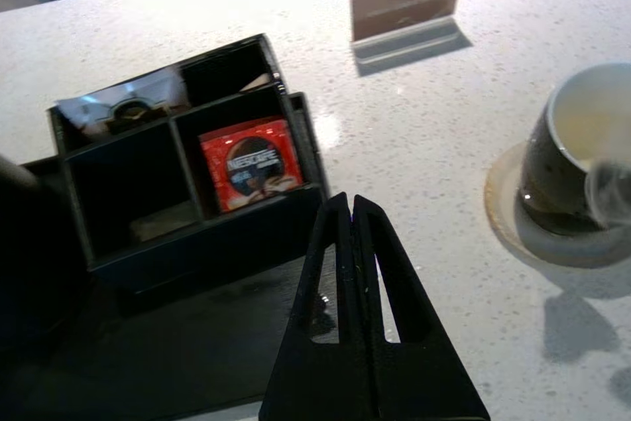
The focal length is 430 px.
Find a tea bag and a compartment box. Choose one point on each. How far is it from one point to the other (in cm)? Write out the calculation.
Tea bag: pixel (624, 194), depth ≈ 22.3 cm
Compartment box: pixel (187, 253), depth ≈ 30.9 cm
Difference across the image ≈ 25.6 cm
Depth difference = 30.9 − 22.3 = 8.6 cm
Straight-line distance = √(difference across the image² + depth difference²) = √(25.6² + 8.6²) = 27.0 cm
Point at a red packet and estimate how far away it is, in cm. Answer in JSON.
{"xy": [251, 161], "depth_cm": 32.1}
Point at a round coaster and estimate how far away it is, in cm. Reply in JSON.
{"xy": [502, 211], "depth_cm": 34.0}
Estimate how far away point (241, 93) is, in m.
0.305
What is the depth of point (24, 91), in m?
0.447
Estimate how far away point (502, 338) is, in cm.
30.4
